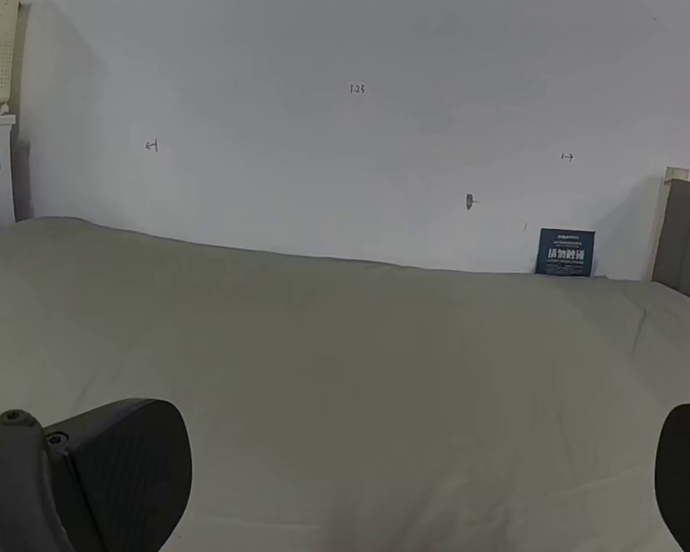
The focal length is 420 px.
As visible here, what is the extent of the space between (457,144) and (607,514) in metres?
0.94

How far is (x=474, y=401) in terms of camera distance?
56.0cm

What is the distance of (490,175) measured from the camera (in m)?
1.06

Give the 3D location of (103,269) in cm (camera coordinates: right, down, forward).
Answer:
(-58.8, 0.7, 92.6)

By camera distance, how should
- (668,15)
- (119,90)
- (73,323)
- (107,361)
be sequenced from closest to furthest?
(107,361)
(73,323)
(668,15)
(119,90)

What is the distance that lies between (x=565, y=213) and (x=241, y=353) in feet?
3.06

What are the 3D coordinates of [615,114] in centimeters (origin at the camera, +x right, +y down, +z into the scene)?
(75.5, -44.0, 94.0)

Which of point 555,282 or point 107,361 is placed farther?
point 555,282

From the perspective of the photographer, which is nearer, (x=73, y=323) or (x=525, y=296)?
(x=73, y=323)

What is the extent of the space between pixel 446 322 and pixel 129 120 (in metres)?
1.12

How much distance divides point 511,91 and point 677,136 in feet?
1.83

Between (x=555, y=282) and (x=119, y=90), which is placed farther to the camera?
(x=119, y=90)

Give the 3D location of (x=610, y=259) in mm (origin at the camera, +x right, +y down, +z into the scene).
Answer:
(793, -25, 1085)

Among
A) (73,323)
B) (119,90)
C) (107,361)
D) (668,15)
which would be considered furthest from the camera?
(119,90)

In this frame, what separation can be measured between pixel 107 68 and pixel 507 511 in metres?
1.51

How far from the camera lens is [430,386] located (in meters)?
0.60

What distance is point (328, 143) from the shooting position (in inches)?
43.44

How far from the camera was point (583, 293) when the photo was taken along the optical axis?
90.9 centimetres

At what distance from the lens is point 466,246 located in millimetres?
1140

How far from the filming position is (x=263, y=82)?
107.4 centimetres

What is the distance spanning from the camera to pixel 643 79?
0.89m

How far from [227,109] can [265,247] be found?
415 millimetres

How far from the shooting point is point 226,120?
1128mm
